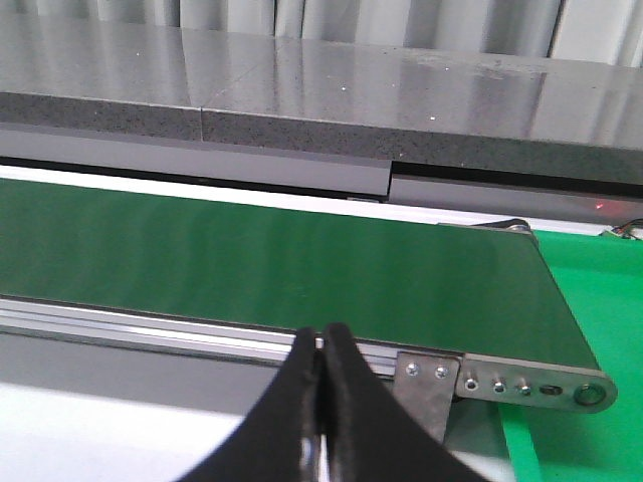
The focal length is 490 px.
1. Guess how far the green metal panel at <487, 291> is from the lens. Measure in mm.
Approximately 321 millimetres.
